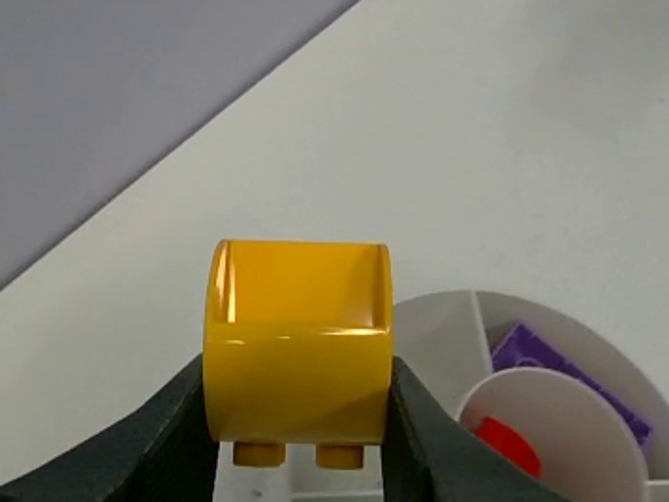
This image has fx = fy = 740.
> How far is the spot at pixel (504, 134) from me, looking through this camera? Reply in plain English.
Somewhere near 0.463 metres.
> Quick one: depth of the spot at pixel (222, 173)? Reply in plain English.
The camera is 0.391 metres from the spot at pixel (222, 173).
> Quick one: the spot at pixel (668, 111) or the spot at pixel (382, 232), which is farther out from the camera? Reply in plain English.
Looks like the spot at pixel (668, 111).
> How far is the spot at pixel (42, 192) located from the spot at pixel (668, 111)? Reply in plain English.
They're about 0.417 metres apart.
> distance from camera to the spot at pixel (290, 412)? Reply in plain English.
About 0.124 metres.
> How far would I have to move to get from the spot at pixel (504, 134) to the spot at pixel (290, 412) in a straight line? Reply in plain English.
Just about 0.371 metres.
